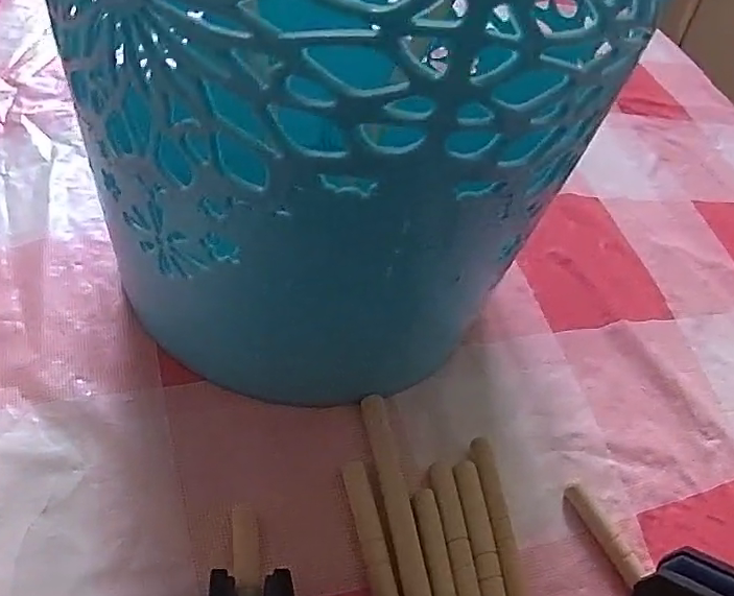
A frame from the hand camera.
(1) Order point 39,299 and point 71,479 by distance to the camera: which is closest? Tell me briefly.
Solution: For point 39,299 versus point 71,479, closer to the camera is point 71,479.
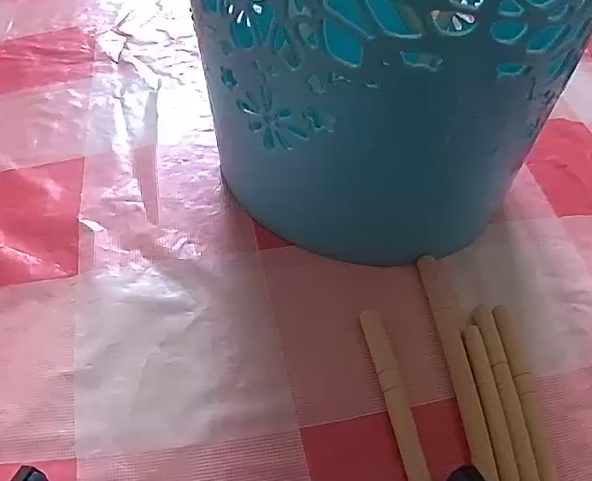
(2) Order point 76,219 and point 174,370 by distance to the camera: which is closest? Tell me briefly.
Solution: For point 76,219 versus point 174,370, closer to the camera is point 174,370.
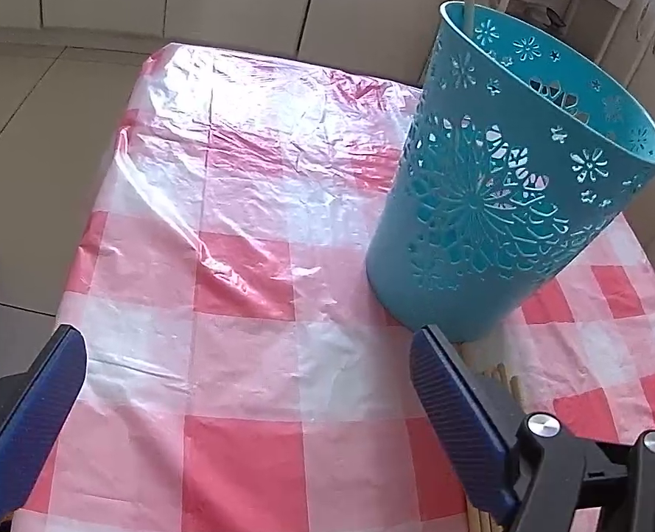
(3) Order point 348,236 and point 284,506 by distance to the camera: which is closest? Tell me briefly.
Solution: For point 348,236 versus point 284,506, closer to the camera is point 284,506.
